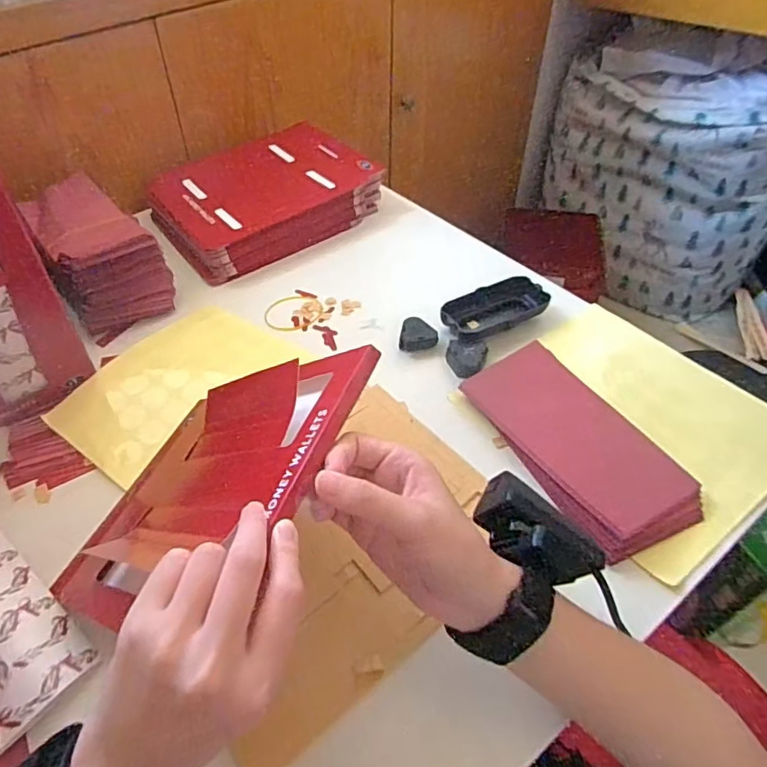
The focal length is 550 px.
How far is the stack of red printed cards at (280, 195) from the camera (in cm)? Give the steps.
Opposite edges: (176, 249), (375, 163)
Physical size ≈ 29.1 cm
Size in the image = √((375 − 176)² + (249 − 163)²) = 217 px
Distance = focal length × physical size ÷ size in the image = 550 × 29.1 ÷ 217 = 73.8 cm
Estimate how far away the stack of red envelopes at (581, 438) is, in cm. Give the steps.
Opposite edges: (499, 359), (668, 537)
Physical size ≈ 20.6 cm
Size in the image = √((668 − 499)² + (537 − 359)²) = 245 px
Distance = focal length × physical size ÷ size in the image = 550 × 20.6 ÷ 245 = 46.2 cm
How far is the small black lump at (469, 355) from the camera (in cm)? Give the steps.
Opposite edges: (462, 336), (462, 380)
Physical size ≈ 4.3 cm
Size in the image = 380 − 336 = 44 px
Distance = focal length × physical size ÷ size in the image = 550 × 4.3 ÷ 44 = 53.8 cm
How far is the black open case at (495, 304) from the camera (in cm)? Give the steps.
Opposite edges: (445, 326), (543, 288)
Physical size ≈ 11.0 cm
Size in the image = √((543 − 445)² + (326 − 288)²) = 105 px
Distance = focal length × physical size ÷ size in the image = 550 × 11.0 ÷ 105 = 57.6 cm
